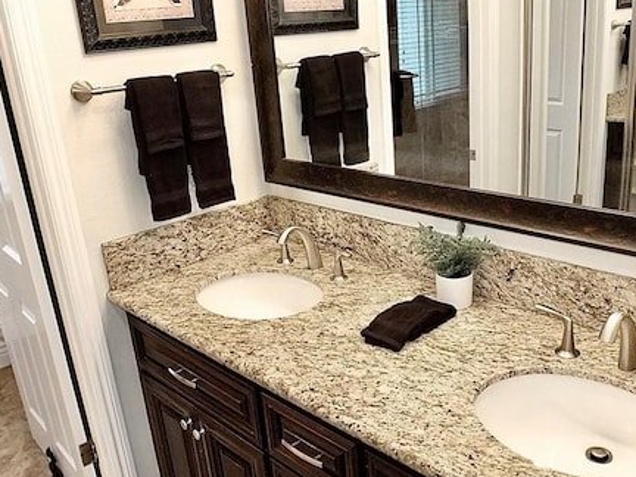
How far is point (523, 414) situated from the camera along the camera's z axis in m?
1.33

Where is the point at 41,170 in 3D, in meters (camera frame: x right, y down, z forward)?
(-0.73, -0.18, 1.81)

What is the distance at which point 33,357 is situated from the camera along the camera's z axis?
2300mm

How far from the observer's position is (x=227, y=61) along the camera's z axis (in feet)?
6.86

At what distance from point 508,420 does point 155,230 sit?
3.99 feet

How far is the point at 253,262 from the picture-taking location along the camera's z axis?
211cm

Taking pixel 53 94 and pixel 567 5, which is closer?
pixel 567 5

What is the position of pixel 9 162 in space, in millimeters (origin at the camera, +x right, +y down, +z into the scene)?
(-830, -205, 1856)

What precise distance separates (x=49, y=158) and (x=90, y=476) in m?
1.08

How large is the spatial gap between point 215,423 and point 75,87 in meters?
0.96

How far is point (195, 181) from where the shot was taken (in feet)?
6.74

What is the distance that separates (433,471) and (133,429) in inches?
53.5

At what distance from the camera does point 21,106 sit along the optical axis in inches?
69.3

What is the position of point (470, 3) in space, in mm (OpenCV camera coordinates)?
(364, -560, 1550)

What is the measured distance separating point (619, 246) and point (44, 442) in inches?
87.4

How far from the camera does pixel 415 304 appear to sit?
161 centimetres

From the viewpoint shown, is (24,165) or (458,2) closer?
(458,2)

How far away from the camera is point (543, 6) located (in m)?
1.42

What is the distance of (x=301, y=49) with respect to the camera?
2023 mm

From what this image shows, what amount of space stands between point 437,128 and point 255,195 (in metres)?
0.78

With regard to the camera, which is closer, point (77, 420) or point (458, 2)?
point (458, 2)

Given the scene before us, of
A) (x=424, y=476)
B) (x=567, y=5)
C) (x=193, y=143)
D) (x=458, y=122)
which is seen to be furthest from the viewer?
(x=193, y=143)

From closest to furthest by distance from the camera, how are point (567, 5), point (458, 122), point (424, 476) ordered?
point (424, 476)
point (567, 5)
point (458, 122)
